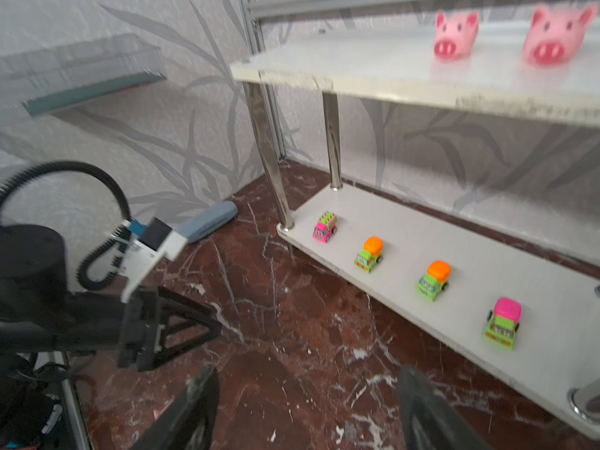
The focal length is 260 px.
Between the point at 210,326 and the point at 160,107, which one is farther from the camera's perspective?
the point at 160,107

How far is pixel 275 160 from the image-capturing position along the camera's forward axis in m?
0.464

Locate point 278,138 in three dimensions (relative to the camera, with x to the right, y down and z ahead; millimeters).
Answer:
(-74, -279, 919)

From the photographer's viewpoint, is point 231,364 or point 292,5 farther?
point 292,5

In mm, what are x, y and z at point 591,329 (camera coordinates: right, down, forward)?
(353, 119, 316)

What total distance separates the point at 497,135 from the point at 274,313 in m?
0.511

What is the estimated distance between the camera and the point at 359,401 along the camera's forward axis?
362 mm

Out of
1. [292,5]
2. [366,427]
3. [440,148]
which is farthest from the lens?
[292,5]

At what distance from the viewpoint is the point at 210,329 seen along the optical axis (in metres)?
0.319

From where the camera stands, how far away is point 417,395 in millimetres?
77

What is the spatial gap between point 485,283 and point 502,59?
0.291 metres

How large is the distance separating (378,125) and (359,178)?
166 millimetres

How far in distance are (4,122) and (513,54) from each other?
2.518 feet

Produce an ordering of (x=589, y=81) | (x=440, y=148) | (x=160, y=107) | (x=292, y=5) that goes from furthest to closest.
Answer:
(x=160, y=107) > (x=292, y=5) > (x=440, y=148) > (x=589, y=81)

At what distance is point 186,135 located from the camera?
0.733m

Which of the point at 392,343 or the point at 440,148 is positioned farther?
the point at 440,148

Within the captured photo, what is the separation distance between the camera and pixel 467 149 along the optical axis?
53.2cm

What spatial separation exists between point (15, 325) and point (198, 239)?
1.364 ft

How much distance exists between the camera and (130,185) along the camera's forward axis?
0.678 metres

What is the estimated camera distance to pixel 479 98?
0.178 meters

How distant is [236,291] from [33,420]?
1.050ft

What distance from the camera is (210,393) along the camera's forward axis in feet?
0.285

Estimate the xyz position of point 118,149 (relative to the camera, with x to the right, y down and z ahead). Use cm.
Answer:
(-42.9, -16.7, 63.4)
